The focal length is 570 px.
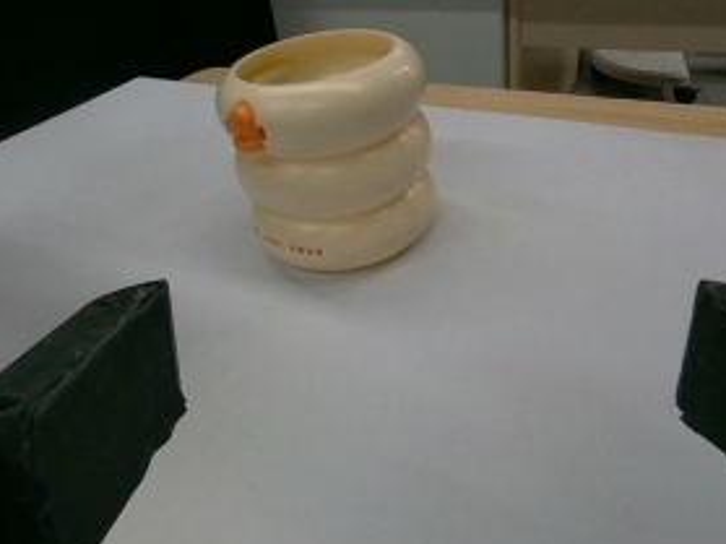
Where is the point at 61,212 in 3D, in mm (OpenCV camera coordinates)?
(-213, -42, 402)

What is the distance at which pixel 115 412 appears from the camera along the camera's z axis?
0.07m

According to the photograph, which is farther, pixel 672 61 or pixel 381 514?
pixel 672 61

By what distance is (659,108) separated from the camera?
43.3cm

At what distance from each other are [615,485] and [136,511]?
0.16m

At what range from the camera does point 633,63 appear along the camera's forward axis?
1.70 metres

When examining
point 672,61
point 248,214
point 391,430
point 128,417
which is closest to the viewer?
point 128,417

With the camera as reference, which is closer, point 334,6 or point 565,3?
point 565,3

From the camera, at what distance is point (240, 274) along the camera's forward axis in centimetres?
30.7

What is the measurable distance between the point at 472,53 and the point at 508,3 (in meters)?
0.15

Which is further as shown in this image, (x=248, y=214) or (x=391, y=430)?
(x=248, y=214)

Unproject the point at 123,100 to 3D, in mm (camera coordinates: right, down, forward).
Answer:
(-248, -178, 588)

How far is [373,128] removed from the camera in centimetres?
24.9

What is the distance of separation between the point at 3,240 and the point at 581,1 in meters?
1.32

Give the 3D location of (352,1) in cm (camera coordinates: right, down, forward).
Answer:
(-2.8, -74.7, 154.9)

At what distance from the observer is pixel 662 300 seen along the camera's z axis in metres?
0.24

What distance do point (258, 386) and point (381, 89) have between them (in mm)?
137

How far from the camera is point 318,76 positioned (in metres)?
0.30

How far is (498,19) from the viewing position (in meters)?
1.38

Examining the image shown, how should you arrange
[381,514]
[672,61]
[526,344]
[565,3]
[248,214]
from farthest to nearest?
[672,61] > [565,3] > [248,214] > [526,344] > [381,514]

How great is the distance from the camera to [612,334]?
9.14 inches

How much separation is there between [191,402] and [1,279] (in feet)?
0.60

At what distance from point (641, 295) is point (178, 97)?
48.0cm
